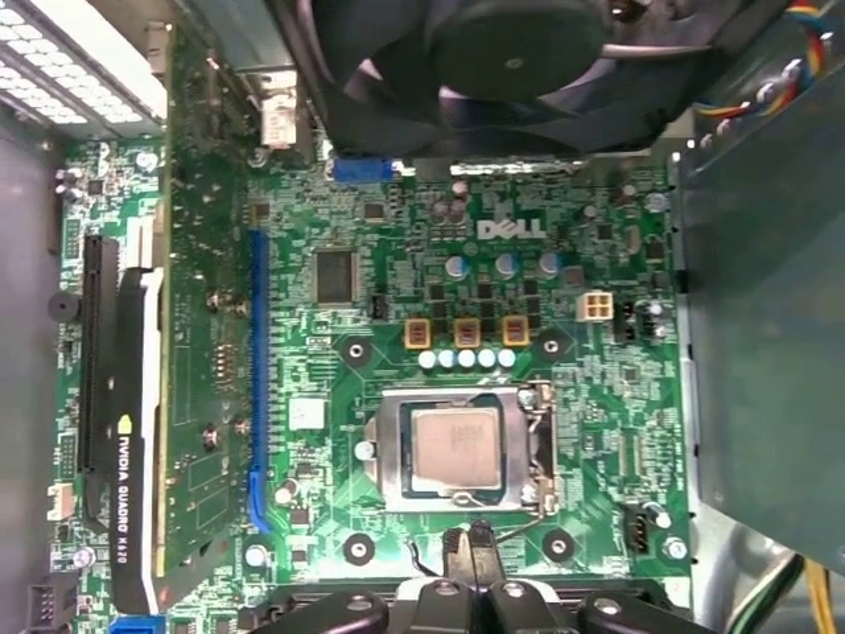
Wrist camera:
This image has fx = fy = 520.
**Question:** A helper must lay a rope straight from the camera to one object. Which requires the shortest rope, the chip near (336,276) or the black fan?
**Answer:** the black fan

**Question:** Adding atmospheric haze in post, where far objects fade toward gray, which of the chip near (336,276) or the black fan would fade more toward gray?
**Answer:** the chip

